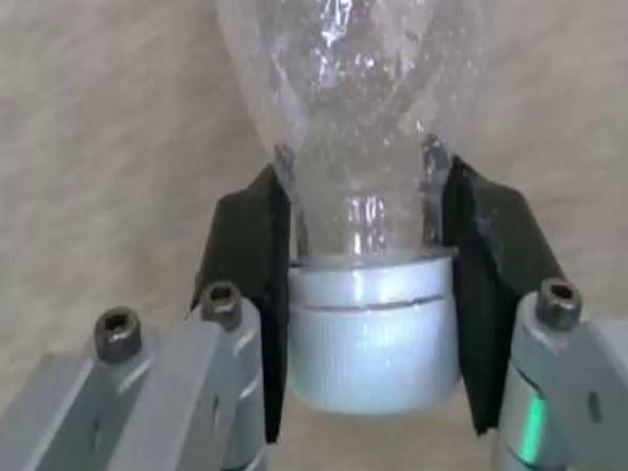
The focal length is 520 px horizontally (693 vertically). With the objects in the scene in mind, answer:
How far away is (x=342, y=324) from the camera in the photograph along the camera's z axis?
0.106 metres

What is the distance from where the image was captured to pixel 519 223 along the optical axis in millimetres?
105

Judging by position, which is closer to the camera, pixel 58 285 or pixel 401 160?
pixel 401 160

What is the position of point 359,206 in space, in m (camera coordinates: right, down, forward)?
(0.010, -0.005, 0.110)

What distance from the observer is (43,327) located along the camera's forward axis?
21.9 cm

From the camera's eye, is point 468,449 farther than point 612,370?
Yes

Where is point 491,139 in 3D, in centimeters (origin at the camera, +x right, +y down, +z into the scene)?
(7.4, -3.0, 21.6)

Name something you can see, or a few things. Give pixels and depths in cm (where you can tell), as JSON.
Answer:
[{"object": "bottle", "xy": [353, 24]}, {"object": "white cap", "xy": [369, 335], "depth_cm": 10.5}]

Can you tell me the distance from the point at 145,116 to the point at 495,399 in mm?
177

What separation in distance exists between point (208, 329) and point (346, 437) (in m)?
0.139

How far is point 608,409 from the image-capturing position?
7.3 cm

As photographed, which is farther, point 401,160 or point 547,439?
point 401,160

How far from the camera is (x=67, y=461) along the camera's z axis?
0.072m

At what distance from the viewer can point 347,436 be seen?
0.207 metres

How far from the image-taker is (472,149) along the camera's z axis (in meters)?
0.215

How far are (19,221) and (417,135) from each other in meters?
0.188

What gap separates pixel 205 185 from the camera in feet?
0.724

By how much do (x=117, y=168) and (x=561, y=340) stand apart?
19.0cm
